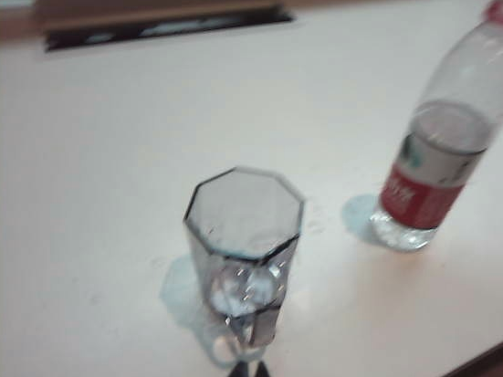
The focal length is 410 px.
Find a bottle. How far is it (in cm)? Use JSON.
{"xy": [465, 103], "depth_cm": 28.8}
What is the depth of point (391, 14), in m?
0.76
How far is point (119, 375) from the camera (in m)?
0.30
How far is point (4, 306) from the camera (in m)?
0.33
